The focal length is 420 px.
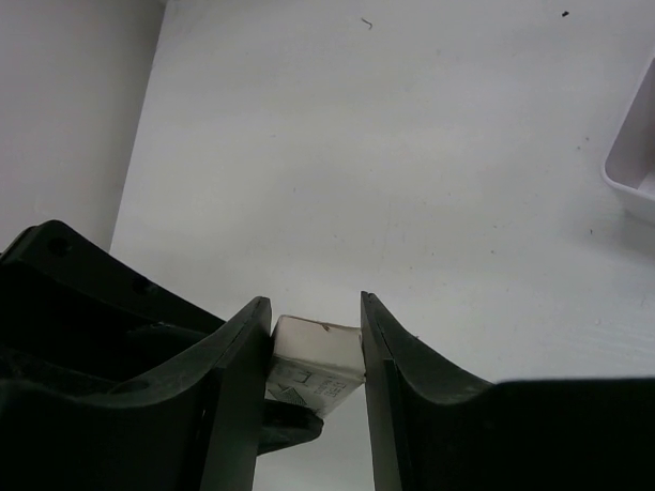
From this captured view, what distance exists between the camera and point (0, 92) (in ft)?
2.15

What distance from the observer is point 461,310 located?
0.30 m

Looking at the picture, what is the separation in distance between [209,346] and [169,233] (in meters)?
0.55

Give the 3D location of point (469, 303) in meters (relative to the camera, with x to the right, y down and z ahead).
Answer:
(0.099, 0.040, 0.293)

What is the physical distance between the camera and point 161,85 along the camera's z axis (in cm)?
71.2

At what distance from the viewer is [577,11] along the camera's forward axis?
0.28m

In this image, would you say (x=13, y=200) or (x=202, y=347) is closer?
(x=202, y=347)

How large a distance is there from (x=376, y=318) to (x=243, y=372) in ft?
0.13

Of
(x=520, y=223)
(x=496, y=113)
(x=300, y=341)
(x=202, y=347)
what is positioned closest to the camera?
(x=202, y=347)

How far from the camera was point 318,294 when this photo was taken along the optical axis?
390mm

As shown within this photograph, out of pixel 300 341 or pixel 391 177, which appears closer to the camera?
pixel 300 341

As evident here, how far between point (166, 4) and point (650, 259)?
912 mm

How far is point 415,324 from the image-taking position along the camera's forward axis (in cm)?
31.8

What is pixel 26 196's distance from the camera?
689 millimetres

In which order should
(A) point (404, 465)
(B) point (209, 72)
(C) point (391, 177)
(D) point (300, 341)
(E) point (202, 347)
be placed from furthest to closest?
1. (B) point (209, 72)
2. (C) point (391, 177)
3. (D) point (300, 341)
4. (E) point (202, 347)
5. (A) point (404, 465)

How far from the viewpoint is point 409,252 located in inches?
13.06

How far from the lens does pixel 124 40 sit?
2.566ft

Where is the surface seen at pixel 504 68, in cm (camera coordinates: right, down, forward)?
(12.8, -12.8, 30.3)

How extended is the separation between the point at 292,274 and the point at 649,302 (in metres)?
0.28

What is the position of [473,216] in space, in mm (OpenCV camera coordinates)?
(104, -21, 301)

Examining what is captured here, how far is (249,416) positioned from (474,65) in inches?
12.20

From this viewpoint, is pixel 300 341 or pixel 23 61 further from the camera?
pixel 23 61

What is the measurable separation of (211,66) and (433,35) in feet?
1.20
